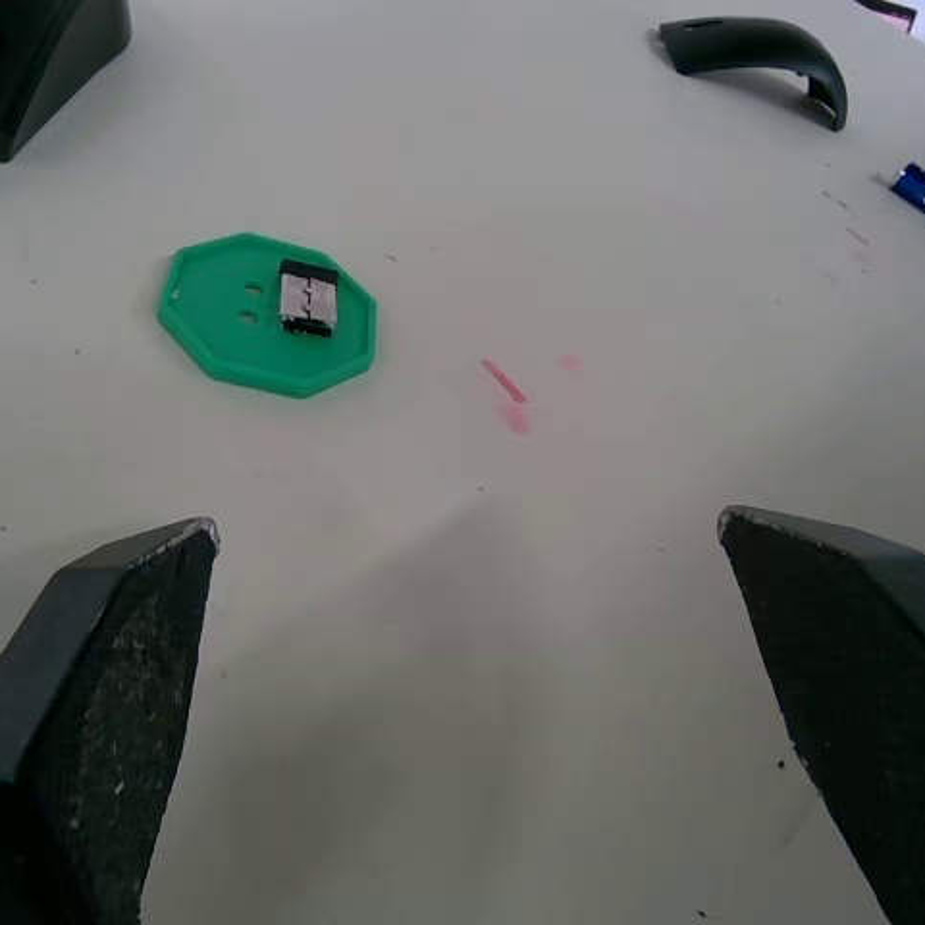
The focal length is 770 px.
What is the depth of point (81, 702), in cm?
6.2
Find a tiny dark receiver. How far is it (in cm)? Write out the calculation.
Position in the image: (307, 297)
Edge pixels: (280, 298), (336, 298)
Size in the image = 336 - 280 = 56 px
Physical size: about 1.2 cm
Depth = focal length * physical size / size in the image = 770 * 1.2 / 56 = 16.5 cm
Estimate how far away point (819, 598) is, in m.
0.081
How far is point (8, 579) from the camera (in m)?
0.106
